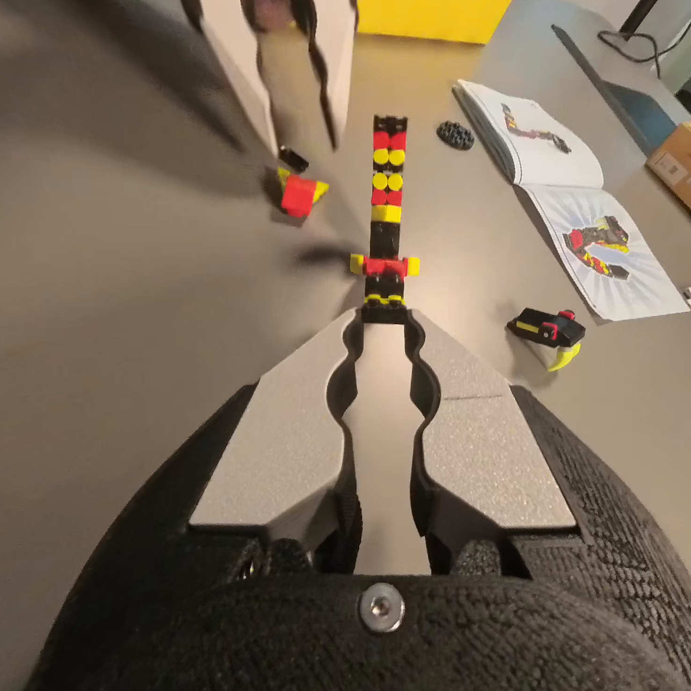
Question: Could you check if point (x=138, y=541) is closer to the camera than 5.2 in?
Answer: Yep

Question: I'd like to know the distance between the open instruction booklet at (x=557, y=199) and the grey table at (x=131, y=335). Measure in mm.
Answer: 308 mm

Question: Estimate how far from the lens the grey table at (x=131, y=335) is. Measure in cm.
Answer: 16.9 cm

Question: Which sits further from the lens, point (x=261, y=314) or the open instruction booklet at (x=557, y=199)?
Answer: The open instruction booklet at (x=557, y=199)

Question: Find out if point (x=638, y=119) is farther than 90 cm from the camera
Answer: Nope

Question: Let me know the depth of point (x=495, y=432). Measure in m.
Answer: 0.079 m

